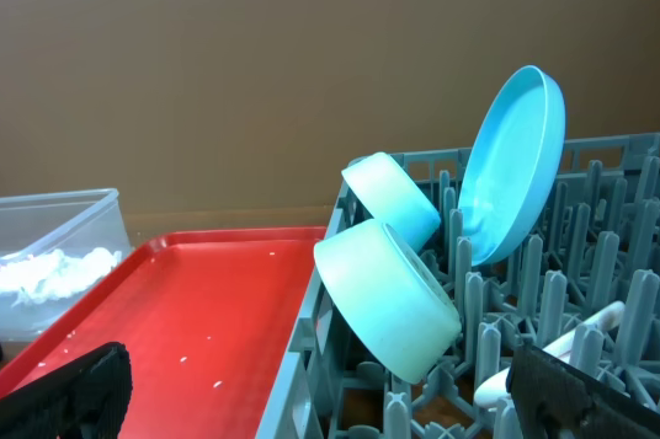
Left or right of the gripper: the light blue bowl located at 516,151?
right
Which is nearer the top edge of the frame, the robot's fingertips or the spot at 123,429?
the robot's fingertips
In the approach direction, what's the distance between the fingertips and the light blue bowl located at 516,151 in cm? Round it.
31
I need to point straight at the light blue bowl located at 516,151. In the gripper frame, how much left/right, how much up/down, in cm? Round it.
right 19, then down 3
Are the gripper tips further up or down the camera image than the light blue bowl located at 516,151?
down
